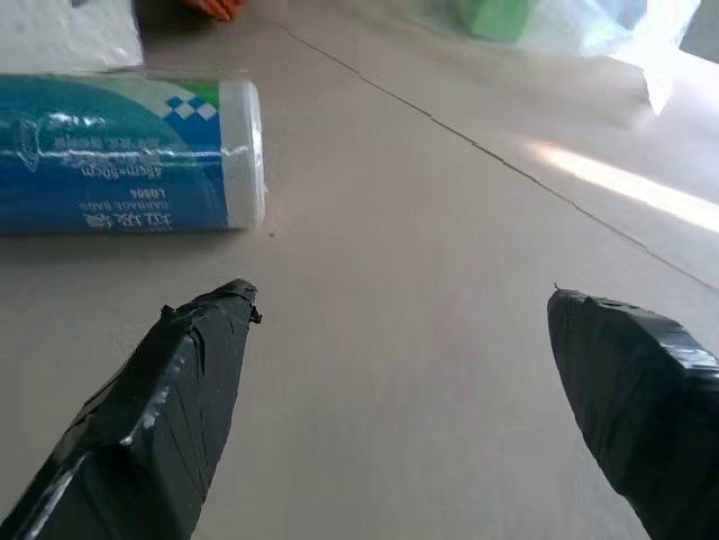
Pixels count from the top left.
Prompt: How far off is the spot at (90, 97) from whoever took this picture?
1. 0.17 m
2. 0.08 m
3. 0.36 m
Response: 1. 0.17 m

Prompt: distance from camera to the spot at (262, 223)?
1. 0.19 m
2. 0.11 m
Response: 1. 0.19 m

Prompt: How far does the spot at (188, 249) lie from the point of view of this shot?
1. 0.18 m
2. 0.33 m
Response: 1. 0.18 m

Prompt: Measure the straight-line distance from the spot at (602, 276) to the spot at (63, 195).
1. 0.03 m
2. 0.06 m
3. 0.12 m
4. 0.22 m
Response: 4. 0.22 m

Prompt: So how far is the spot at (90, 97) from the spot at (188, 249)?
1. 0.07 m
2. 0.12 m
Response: 1. 0.07 m

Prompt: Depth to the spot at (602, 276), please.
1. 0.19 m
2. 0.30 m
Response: 1. 0.19 m

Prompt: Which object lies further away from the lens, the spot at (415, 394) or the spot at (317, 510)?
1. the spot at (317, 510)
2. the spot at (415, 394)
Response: 2. the spot at (415, 394)

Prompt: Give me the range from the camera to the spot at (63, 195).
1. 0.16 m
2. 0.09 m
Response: 1. 0.16 m

